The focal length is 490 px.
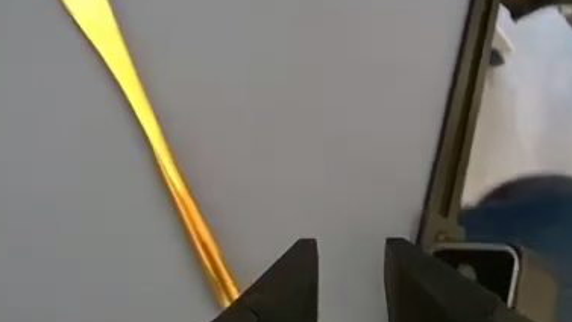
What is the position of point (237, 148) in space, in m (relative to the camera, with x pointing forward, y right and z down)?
(0.185, -0.018, -0.005)

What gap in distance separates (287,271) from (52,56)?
0.118 m

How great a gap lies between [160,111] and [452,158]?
14.4 cm

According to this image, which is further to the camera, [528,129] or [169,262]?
[528,129]

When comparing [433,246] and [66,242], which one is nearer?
[66,242]

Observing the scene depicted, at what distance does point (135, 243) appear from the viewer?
6.35 inches

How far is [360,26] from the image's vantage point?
22.6 cm

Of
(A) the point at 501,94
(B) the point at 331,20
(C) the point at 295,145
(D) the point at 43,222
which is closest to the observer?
(D) the point at 43,222

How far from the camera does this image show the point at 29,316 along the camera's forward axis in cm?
14.3

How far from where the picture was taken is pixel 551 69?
1.651 metres

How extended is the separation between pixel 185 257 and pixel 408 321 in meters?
0.100

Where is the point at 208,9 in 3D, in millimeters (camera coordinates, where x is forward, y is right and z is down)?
(190, -29, -58)

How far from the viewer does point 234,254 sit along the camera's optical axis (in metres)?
0.177

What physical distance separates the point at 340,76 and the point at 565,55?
1.814m

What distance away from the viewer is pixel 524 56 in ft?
5.205

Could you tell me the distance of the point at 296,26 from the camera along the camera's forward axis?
20.9 cm

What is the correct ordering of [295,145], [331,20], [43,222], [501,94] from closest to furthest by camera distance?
1. [43,222]
2. [295,145]
3. [331,20]
4. [501,94]

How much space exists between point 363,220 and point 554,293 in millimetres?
77

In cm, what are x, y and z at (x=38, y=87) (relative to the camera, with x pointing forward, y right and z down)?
(15.6, -7.7, -2.3)

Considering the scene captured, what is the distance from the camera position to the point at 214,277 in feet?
0.559

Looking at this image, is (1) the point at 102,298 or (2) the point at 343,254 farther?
(2) the point at 343,254

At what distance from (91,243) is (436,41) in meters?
0.189

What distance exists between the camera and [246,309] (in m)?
0.071
